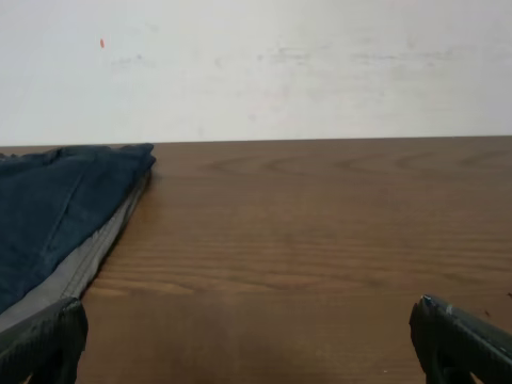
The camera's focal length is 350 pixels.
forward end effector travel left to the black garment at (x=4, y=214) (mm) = 222
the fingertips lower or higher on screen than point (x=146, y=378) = higher
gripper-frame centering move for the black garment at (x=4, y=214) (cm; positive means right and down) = -24, 10
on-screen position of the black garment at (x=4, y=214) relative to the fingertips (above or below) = above
